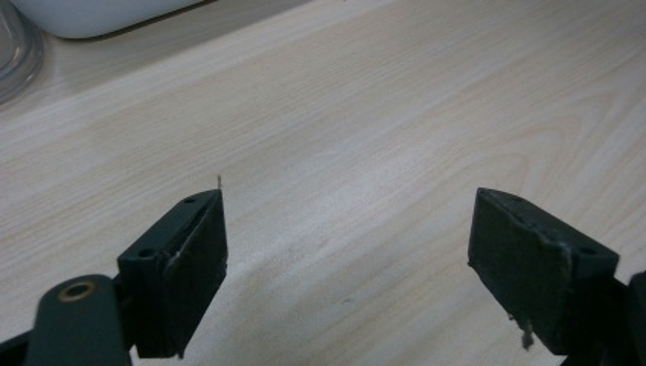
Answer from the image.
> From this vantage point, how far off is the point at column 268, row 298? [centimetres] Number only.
11.8
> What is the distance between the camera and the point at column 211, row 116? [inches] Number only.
6.2
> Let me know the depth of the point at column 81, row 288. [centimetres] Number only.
6.3
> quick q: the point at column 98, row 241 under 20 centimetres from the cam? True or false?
True.
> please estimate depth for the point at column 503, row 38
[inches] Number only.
8.0
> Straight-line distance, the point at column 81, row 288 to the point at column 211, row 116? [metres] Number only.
0.108
